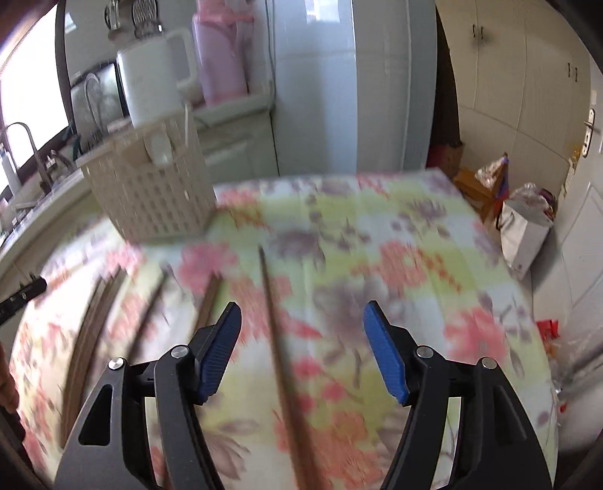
i need the depth for the point at <379, 181>
Round it.
~0.33 m
i need the depth for the point at <383, 249>
Round it.
~0.23 m
i need the depth for the point at <477, 168>
Round it.
~1.55 m
i need the depth for the point at <303, 245>
Round it.
~0.25 m
i need the depth for the point at <457, 323>
Round it.
~0.17 m
i need the depth for the point at <305, 160>
Round it.
~0.59 m
How far off is the point at <396, 405> from whoever took this picture? Round it.
~0.13 m
I need the actual distance from the point at <303, 245> to the point at <457, 323>, not the on-screen one. Round it.
~0.17 m
